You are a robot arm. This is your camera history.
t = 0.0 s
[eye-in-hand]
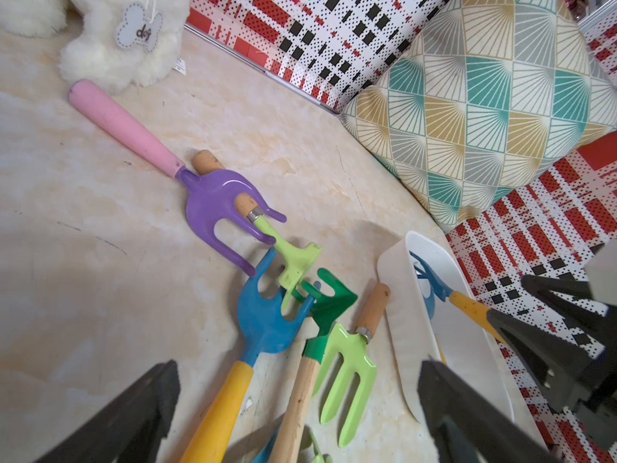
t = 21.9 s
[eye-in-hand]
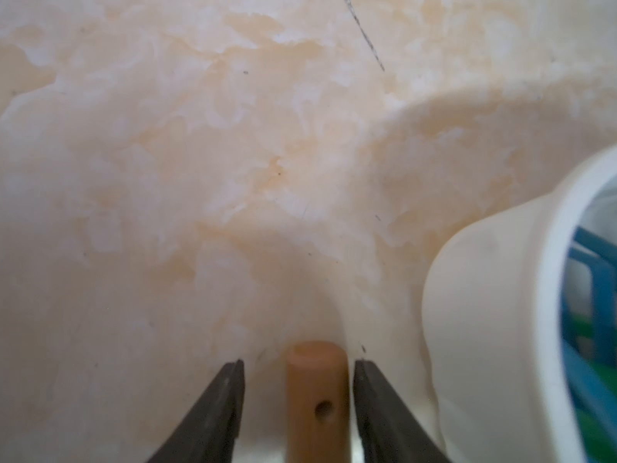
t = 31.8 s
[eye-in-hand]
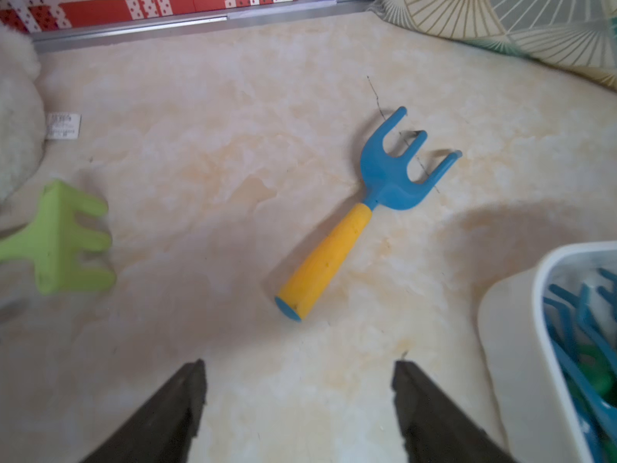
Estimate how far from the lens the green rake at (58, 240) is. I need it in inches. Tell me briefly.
Depth: 6.4 in.
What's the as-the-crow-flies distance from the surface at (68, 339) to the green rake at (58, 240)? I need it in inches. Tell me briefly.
Roughly 2.6 in.
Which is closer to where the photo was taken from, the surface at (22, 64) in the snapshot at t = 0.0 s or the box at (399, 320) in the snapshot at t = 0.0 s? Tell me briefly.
The surface at (22, 64) in the snapshot at t = 0.0 s is closest.
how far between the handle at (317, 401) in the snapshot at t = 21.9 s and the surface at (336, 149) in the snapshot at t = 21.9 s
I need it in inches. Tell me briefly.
Around 4.0 in, point to point.
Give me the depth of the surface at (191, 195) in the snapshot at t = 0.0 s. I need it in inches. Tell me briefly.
About 9.3 in from the camera.
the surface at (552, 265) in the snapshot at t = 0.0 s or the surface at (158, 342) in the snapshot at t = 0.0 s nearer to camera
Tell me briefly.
The surface at (158, 342) in the snapshot at t = 0.0 s.
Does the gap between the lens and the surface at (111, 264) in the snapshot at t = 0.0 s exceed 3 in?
yes
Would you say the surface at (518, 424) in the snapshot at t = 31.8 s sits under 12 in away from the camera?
yes
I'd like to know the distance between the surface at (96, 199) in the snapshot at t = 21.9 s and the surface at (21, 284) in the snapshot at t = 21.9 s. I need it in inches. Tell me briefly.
Straight line: 1.6 in.
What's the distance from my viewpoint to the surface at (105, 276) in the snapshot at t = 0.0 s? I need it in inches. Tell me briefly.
I'd estimate 7.1 in.
